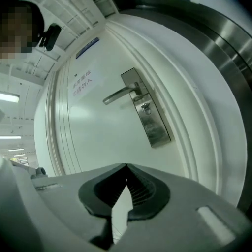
The camera's distance to the printed sign located at [83, 81] comes out to 0.365 m.
The camera's distance to the spot at [112, 87] comes out to 0.294 m.
The camera's distance to the spot at [103, 114] comes out to 0.301 m.
The camera's distance to the key located at [144, 109] comes out to 0.242 m.
